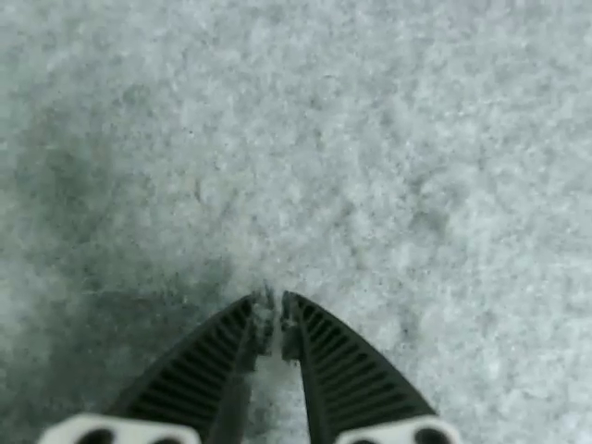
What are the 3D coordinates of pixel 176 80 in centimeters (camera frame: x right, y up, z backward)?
(-4.7, 5.1, -15.0)

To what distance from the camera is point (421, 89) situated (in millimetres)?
141

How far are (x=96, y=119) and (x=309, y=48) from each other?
0.263 feet

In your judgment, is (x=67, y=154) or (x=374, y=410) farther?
(x=67, y=154)

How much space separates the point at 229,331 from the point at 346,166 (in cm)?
6.5

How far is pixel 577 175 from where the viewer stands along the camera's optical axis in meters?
0.132

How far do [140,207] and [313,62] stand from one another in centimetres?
7.8

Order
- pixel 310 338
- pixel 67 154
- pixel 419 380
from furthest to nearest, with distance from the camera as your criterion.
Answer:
pixel 67 154
pixel 419 380
pixel 310 338

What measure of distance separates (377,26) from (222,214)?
3.32 inches

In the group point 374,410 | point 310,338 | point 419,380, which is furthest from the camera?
point 419,380

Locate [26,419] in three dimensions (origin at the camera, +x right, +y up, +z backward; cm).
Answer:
(-9.4, -6.6, -13.8)

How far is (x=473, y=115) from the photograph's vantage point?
13.8cm

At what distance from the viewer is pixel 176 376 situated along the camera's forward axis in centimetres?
9.0

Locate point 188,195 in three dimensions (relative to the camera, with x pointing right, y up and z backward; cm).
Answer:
(-4.1, 0.9, -14.3)

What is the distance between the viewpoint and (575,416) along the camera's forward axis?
0.122 metres

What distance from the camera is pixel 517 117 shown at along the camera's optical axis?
0.136m

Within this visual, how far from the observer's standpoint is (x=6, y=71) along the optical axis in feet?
0.517

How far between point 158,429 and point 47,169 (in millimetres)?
115

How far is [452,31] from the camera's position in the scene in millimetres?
142

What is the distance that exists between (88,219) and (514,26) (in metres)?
0.160

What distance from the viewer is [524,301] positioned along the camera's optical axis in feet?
0.421

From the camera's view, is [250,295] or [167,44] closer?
[250,295]

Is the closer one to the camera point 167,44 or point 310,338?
point 310,338
